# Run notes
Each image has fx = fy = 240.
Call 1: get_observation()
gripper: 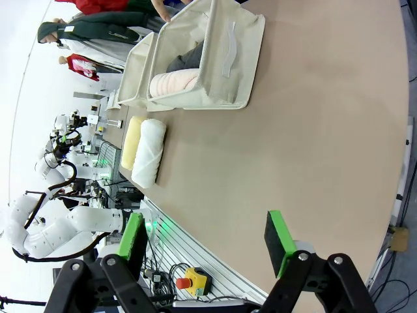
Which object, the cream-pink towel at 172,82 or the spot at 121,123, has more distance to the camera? Depth comparison of the cream-pink towel at 172,82 and the spot at 121,123: the farther is the spot at 121,123.
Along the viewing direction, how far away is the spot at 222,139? From the lens, the spot at 222,139 is about 50.6 cm away.
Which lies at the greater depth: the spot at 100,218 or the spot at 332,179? Between the spot at 100,218 and the spot at 332,179, the one lying at greater depth is the spot at 100,218.
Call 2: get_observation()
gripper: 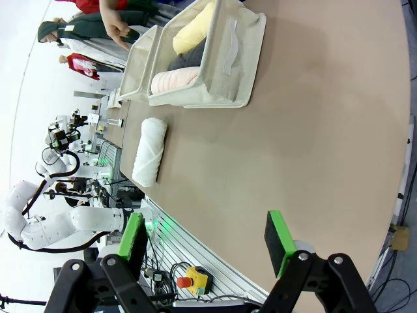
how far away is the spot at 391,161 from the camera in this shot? In this image, the depth of the spot at 391,161 is roughly 22.9 cm.
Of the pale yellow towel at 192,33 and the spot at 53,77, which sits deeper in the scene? Depth comparison of the pale yellow towel at 192,33 and the spot at 53,77: the farther is the spot at 53,77.
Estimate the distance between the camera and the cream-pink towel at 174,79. The camera is separated from the cream-pink towel at 174,79 by 49.7 cm.
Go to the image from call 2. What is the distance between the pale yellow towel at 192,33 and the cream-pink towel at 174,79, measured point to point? A straight line from the pale yellow towel at 192,33 to the cream-pink towel at 174,79 would be 12.2 cm long.
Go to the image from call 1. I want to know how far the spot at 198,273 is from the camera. The camera depth at the spot at 198,273 is 73.9 cm.
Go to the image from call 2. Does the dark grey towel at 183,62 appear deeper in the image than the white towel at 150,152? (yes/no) No
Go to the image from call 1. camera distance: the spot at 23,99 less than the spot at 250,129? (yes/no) No
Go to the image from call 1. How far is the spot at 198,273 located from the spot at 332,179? Going straight from the spot at 198,273 to the spot at 332,179 covers 60.4 cm.
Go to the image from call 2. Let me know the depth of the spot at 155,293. Looking through the camera, the spot at 155,293 is about 98.3 cm away.
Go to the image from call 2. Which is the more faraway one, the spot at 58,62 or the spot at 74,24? Of the spot at 58,62 and the spot at 74,24, the one sitting further away is the spot at 58,62.
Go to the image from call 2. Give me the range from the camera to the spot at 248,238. From where the picture was taken, the spot at 248,238 is about 41.1 cm away.
